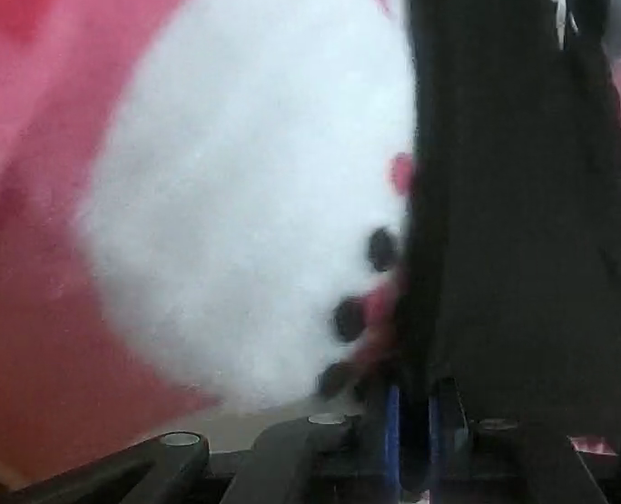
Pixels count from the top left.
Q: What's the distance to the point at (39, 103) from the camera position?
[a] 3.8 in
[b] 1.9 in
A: [a]
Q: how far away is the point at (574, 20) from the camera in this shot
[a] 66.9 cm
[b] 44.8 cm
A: [b]
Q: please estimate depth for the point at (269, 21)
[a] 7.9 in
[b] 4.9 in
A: [b]
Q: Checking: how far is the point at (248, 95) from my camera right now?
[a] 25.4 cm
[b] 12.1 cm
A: [b]
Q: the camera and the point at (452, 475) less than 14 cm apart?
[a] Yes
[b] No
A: [a]
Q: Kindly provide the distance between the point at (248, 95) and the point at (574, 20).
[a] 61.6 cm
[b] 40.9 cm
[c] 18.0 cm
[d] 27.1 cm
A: [b]
